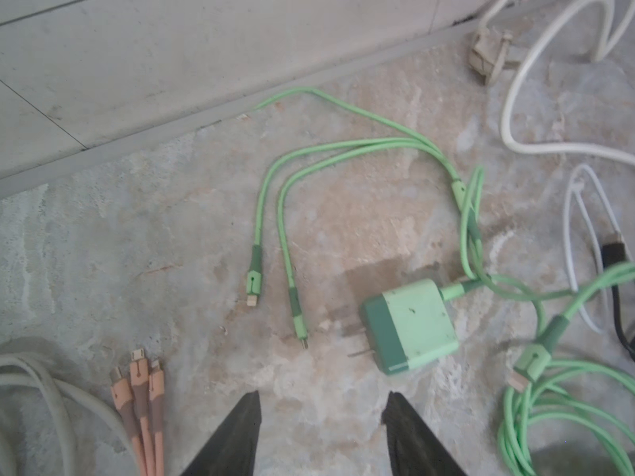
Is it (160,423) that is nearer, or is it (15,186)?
(160,423)

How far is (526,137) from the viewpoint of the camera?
8.10 inches

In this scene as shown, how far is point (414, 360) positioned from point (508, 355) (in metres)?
0.07

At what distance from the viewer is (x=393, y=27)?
9.79 inches

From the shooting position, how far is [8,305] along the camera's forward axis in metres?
0.19

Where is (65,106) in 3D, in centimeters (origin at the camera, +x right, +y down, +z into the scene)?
(-19.2, -9.4, 21.4)

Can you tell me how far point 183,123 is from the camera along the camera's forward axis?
23.1 cm

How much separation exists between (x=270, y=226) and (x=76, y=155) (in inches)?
7.17

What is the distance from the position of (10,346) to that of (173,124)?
186 millimetres

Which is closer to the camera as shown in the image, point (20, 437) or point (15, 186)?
point (20, 437)

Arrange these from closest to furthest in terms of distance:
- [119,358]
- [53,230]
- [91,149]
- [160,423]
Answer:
1. [160,423]
2. [119,358]
3. [53,230]
4. [91,149]

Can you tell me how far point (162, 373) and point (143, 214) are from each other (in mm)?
108

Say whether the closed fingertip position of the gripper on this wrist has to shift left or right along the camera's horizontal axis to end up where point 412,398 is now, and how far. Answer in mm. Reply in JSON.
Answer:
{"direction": "right", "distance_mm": 57}

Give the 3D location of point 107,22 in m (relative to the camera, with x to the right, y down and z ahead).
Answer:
(-0.133, -0.129, 0.181)

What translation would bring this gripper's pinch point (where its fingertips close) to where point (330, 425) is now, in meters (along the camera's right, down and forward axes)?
(0.006, 0.051, 0.065)

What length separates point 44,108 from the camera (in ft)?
0.69

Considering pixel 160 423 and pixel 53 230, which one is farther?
pixel 53 230

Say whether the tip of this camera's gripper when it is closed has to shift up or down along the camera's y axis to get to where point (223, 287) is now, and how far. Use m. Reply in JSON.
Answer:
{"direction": "up", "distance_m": 0.023}

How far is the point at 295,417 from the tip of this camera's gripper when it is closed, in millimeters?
84

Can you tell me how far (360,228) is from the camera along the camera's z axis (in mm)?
191

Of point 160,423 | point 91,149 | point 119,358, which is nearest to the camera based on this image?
point 160,423

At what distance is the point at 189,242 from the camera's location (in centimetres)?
19.6

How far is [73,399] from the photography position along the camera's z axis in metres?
0.16

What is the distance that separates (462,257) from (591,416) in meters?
0.11

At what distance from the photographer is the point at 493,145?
0.673ft

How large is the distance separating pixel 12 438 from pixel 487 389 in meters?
0.29

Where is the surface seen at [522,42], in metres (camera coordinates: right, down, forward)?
(0.176, -0.156, 0.233)
